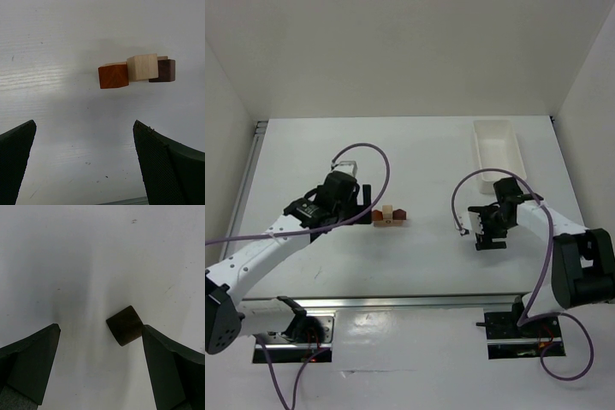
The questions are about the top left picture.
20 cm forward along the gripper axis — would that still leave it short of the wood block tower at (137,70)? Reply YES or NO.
NO.
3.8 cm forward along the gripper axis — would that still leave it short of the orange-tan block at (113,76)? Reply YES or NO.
YES.
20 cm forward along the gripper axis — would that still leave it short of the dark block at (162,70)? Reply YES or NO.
NO.
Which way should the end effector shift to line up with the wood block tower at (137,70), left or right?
Right.
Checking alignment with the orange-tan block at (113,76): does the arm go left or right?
Right.
